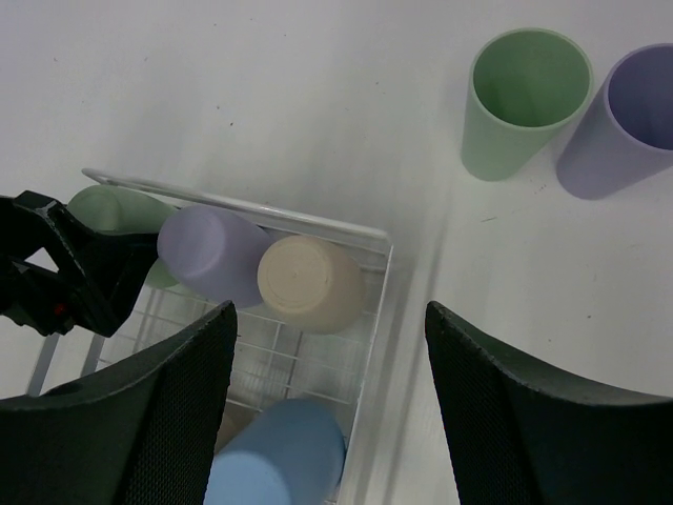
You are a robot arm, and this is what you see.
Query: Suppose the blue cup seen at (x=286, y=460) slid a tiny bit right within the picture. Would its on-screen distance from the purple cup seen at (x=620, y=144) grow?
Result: No.
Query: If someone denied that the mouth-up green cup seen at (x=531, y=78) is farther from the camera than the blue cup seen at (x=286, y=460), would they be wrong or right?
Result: Wrong.
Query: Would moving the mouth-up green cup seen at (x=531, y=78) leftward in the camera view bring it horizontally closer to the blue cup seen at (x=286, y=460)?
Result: Yes.
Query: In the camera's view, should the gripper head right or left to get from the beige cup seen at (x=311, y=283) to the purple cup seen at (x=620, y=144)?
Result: Right.
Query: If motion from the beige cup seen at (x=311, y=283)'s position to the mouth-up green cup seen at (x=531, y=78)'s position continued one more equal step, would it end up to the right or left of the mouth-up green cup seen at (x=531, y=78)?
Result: Right.
